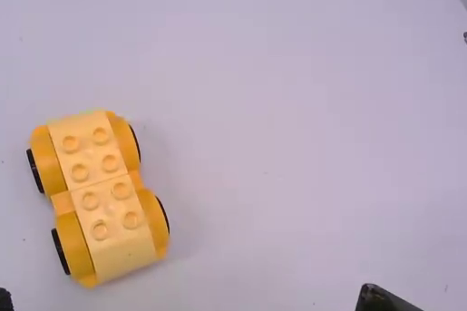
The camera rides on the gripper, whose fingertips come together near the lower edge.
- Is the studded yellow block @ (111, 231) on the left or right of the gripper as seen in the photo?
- From what I can see, left.
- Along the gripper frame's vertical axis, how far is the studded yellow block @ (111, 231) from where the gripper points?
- Move the gripper 29 millimeters down.
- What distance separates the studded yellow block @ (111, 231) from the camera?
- Roughly 176 millimeters from the viewpoint.
